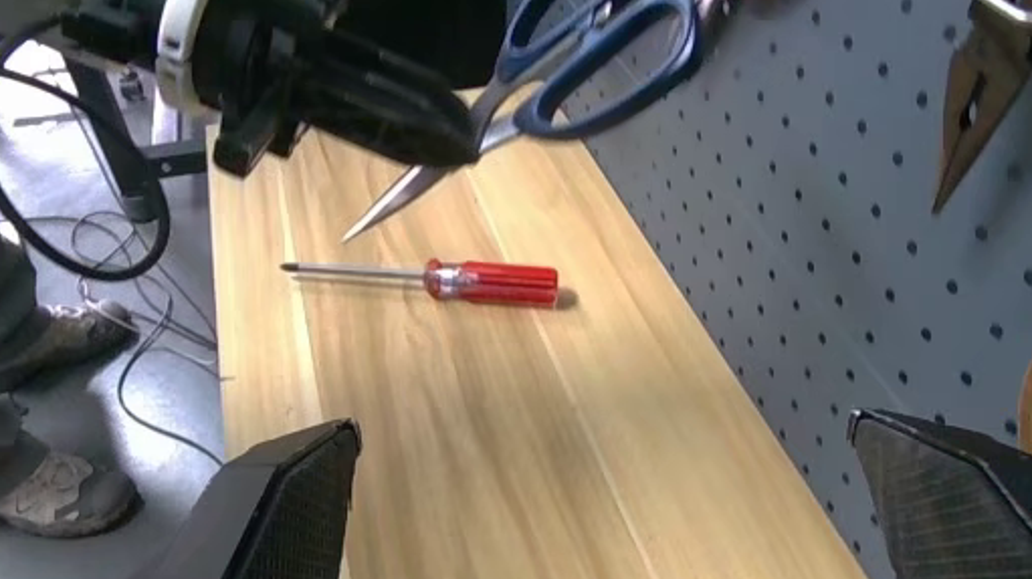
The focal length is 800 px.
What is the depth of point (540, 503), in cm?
40.8
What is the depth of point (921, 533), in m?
0.089
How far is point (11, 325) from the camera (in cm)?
117.4
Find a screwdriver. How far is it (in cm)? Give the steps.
Location: (483, 283)
Edges: (281, 265), (557, 288)
Span in pixels = √((557 − 281)² + (288 − 265)²) = 277 px
Physical span ≈ 18.2 cm
Depth = focal length × physical span ÷ span in pixels = 800 × 18.2 ÷ 277 = 52.6 cm
